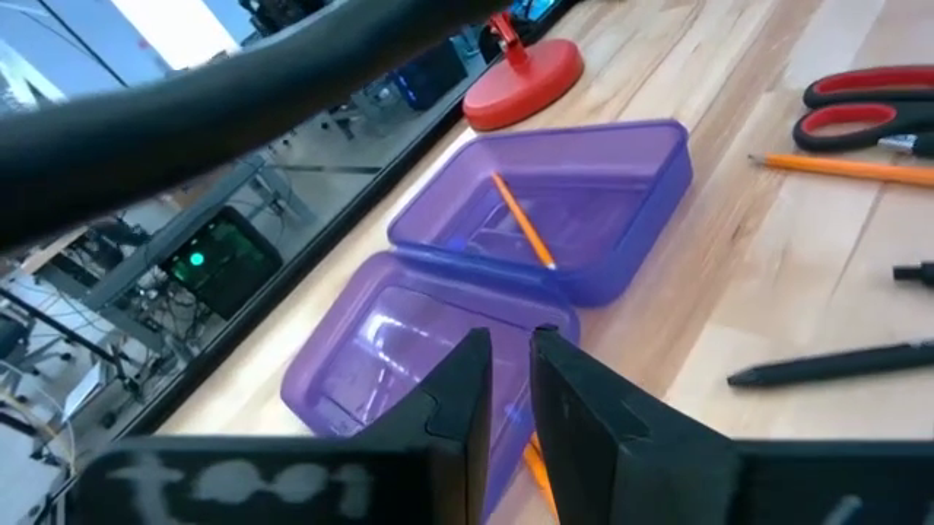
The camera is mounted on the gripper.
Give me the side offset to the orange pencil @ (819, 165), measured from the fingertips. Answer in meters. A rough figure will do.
About 0.18 meters to the right.
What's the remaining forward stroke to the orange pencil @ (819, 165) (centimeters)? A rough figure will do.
It's 17 centimeters.
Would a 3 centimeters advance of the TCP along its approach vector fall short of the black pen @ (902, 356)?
yes
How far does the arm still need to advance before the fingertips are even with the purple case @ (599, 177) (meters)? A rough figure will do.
Estimated 0.27 meters.
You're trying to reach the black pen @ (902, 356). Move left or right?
Confirmed: right.
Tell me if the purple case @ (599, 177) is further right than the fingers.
yes
